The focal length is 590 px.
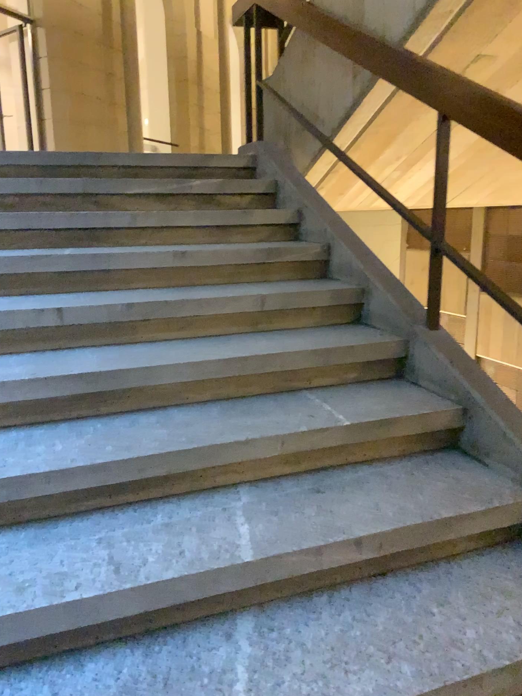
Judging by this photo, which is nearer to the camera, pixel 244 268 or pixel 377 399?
pixel 377 399

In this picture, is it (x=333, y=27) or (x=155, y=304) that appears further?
(x=333, y=27)

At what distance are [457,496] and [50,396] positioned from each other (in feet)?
3.90

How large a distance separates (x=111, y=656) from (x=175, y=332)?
1.15 metres

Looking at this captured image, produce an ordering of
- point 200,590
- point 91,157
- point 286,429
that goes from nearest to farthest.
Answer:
point 200,590
point 286,429
point 91,157

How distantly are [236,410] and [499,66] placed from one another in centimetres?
200

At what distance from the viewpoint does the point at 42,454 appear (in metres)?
1.51

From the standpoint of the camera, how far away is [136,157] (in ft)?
9.95

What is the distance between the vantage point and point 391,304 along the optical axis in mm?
2231

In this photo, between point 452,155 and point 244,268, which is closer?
point 244,268

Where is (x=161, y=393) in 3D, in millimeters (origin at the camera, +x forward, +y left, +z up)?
(1874, 317, -144)

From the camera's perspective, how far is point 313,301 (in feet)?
7.57

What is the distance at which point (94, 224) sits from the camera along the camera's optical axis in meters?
2.63

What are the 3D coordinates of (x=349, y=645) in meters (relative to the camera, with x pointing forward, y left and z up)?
(1.26, -0.19, -0.63)

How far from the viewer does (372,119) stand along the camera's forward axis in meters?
2.83

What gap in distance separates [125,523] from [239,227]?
1742 millimetres

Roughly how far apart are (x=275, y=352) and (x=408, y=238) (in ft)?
2.55

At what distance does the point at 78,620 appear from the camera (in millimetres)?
1229

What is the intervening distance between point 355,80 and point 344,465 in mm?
1823

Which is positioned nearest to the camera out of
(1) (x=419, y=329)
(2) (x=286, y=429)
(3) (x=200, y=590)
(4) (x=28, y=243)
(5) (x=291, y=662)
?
(5) (x=291, y=662)

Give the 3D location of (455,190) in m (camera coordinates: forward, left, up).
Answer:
(3.58, -1.18, 0.96)

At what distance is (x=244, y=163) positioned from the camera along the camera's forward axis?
129 inches

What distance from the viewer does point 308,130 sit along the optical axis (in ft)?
9.38
